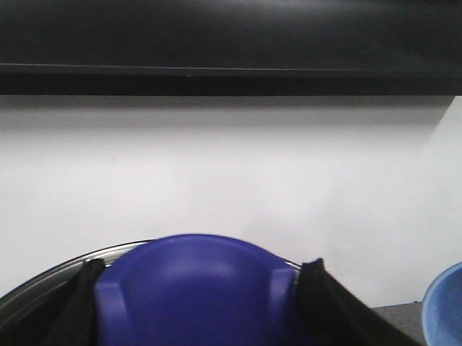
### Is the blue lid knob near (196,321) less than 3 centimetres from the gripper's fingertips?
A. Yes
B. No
A.

